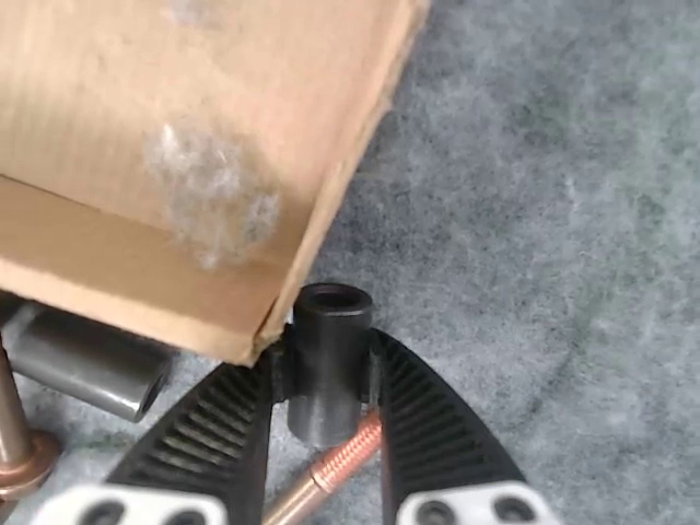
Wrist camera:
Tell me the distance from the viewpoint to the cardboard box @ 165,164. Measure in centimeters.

11.3 centimeters

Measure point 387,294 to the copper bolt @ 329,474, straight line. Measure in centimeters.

5.1 centimeters

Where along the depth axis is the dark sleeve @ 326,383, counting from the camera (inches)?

4.4 inches

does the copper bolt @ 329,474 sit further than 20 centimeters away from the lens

No

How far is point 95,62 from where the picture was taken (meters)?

0.117 meters

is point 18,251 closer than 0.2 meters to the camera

Yes

